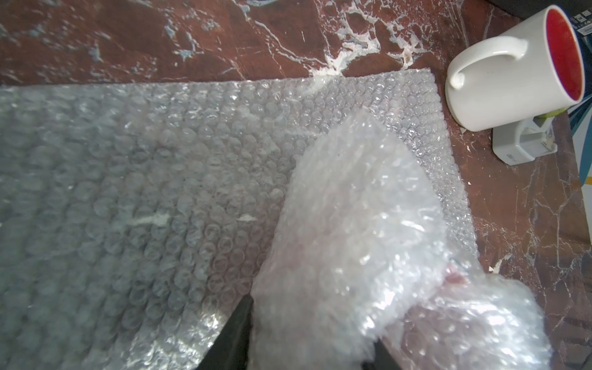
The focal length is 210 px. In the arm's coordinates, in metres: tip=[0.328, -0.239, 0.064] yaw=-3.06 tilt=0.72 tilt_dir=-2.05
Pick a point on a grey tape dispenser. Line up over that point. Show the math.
Grey tape dispenser: at (525, 144)
Spot straight below the gripper: (263, 273)
Error right in the image ≈ 0.316 m
Error up in the image ≈ 0.115 m
Image right, in the arm's axes = (cos(yaw), sin(yaw)) = (cos(-3.06), sin(-3.06)) = (-0.997, -0.082)
Image up, in the arm's axes = (-sin(yaw), cos(yaw)) = (0.082, -0.997)
Move = error right × image right + error up × image up = 0.316 × (-0.997, -0.082) + 0.115 × (0.082, -0.997) = (-0.306, -0.141) m
New position = tip + move = (0.328, -0.239) + (-0.306, -0.141) = (0.022, -0.380) m
Distance to move = √((-0.306)² + (-0.141)²) = 0.337 m
Lined up already (within 0.02 m)? 0.337 ≥ 0.02, so no
